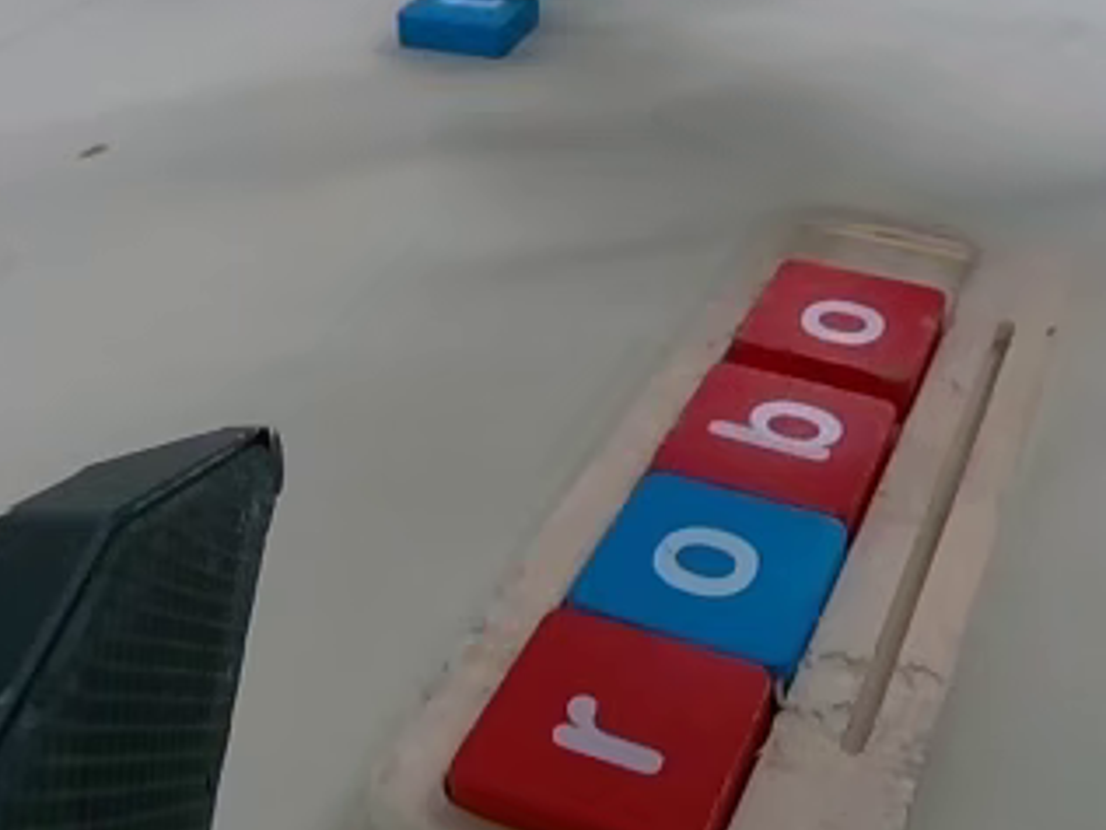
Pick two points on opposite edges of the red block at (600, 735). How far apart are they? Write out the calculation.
True size ≈ 3.4 cm
Edges: (495, 697), (738, 785)
Apparent size = √((738 − 495)² + (785 − 697)²) = 258 px
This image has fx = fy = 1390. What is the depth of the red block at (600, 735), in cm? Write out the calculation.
Distance = focal length × true size / apparent size = 1390 × 3.4 / 258 = 18.3 cm
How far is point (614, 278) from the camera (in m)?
0.293
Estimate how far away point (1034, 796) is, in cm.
18.7
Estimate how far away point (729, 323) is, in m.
0.264
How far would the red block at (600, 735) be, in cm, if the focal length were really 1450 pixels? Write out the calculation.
Distance = focal length × true size / apparent size = 1450 × 3.4 / 258 = 19.1 cm
